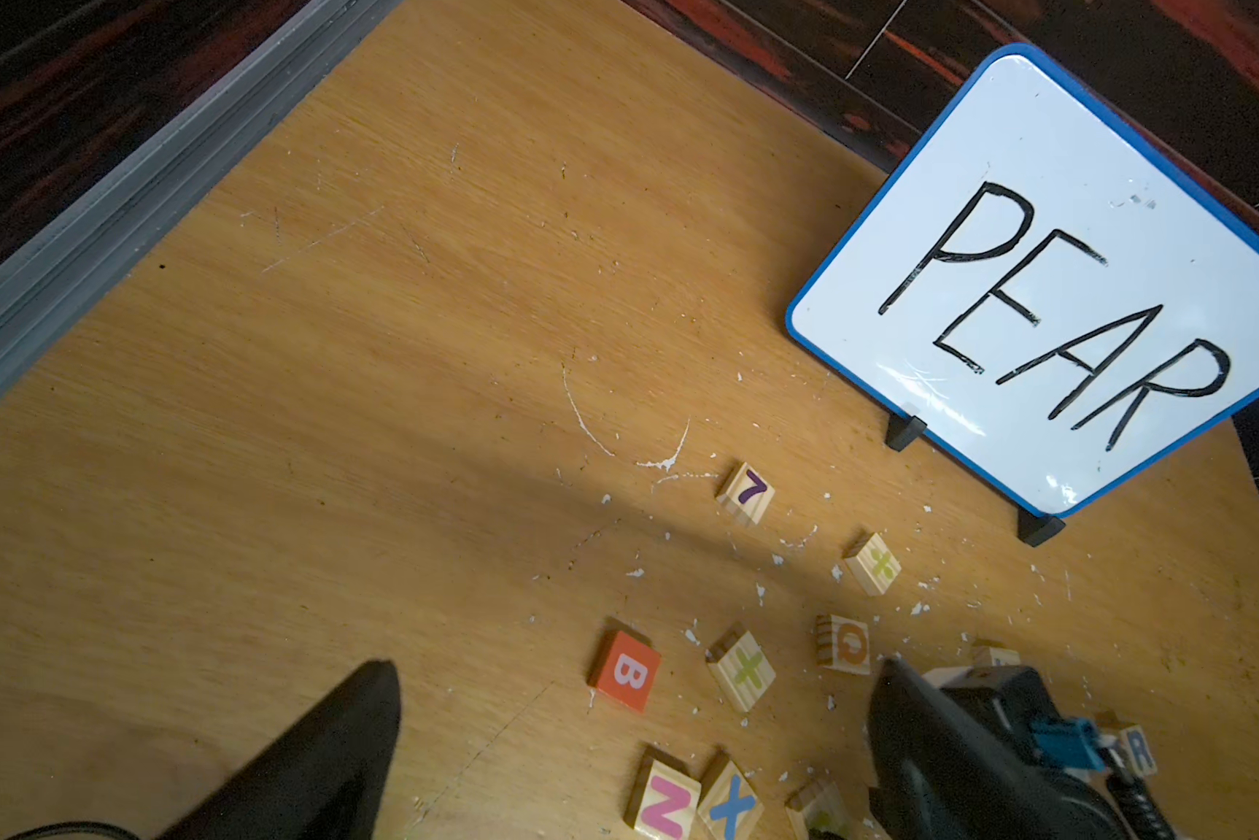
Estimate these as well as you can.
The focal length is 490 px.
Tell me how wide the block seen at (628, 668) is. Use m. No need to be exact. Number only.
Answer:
0.03
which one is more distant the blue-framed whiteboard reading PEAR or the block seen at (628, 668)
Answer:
blue-framed whiteboard reading PEAR
